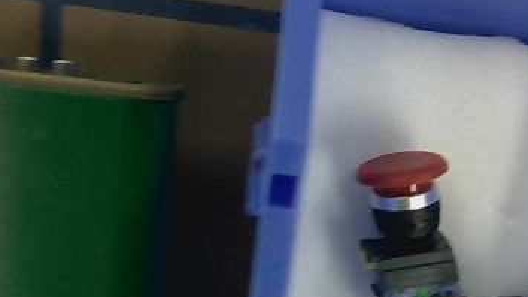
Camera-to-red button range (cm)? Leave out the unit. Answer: 28.4
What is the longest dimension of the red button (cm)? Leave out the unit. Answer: 3.6
